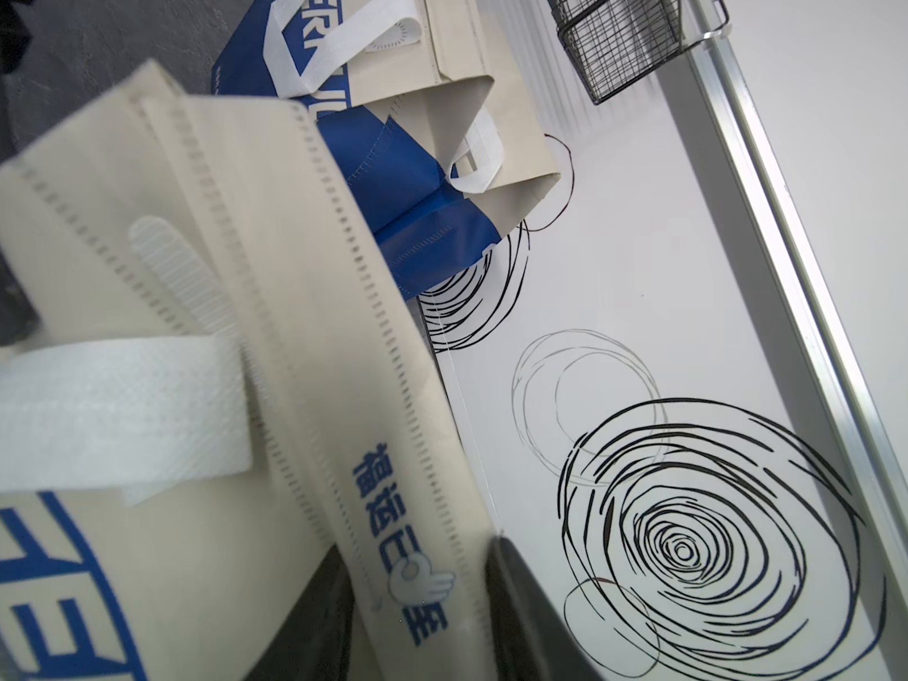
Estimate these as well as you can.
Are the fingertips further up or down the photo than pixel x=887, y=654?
Up
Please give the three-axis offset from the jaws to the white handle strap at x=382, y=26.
Left 2.7 centimetres, then up 14.2 centimetres, then forward 22.0 centimetres
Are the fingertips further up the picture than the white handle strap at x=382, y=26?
No
